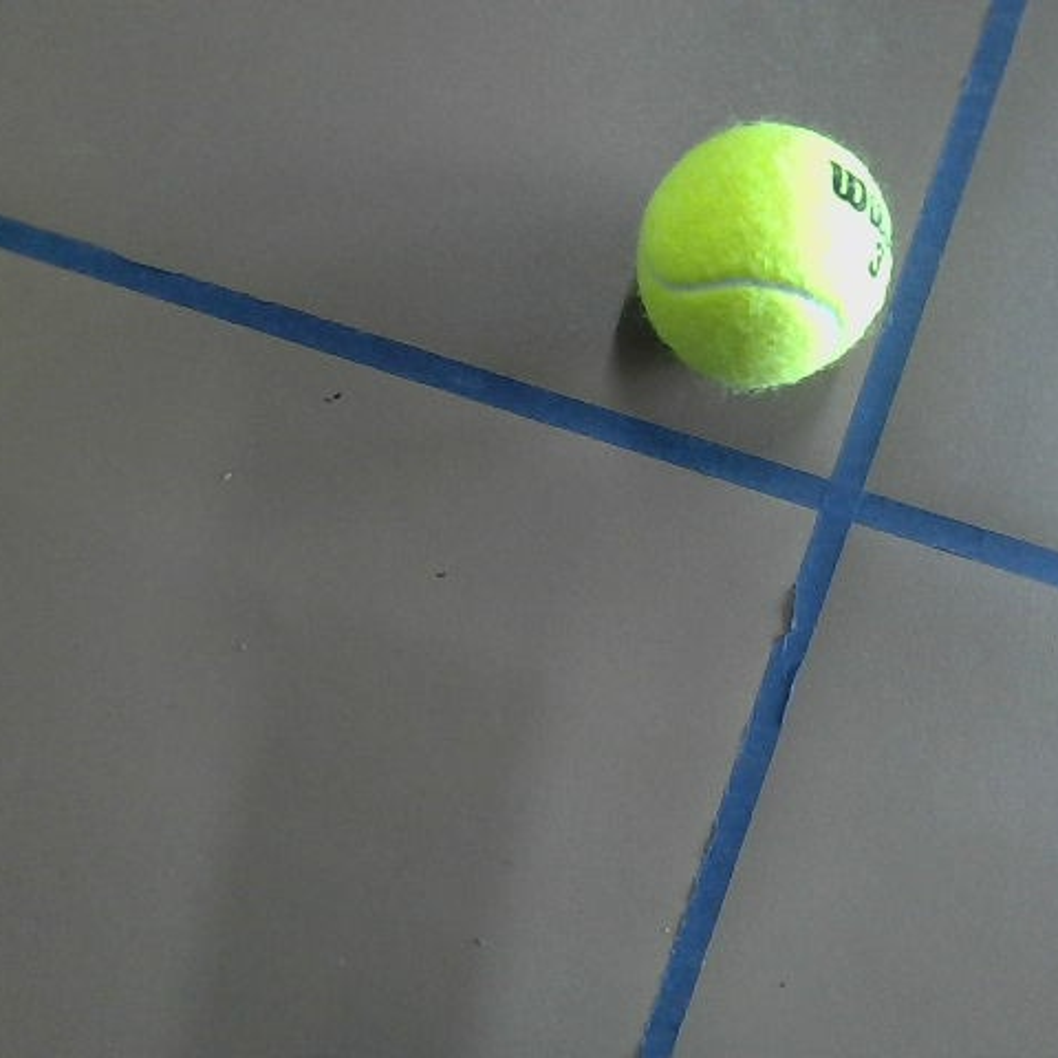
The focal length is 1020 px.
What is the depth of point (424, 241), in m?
0.32
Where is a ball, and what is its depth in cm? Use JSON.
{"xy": [765, 230], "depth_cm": 25.0}
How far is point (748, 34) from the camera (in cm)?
31.3
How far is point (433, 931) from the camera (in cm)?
32.0
